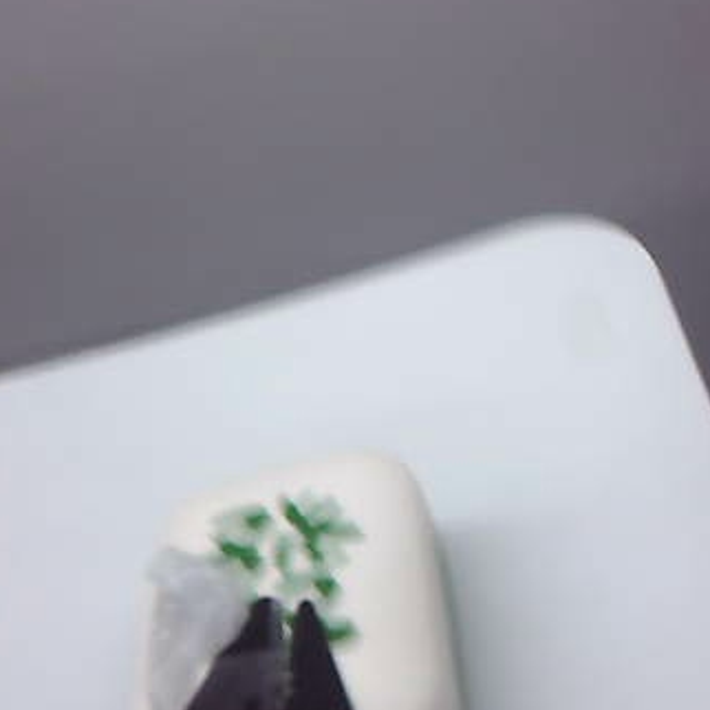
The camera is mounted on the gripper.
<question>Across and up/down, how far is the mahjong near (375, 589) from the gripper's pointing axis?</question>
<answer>0.006 m right, then 0.144 m down</answer>
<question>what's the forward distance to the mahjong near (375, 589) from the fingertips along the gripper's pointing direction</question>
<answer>about 0.120 m</answer>
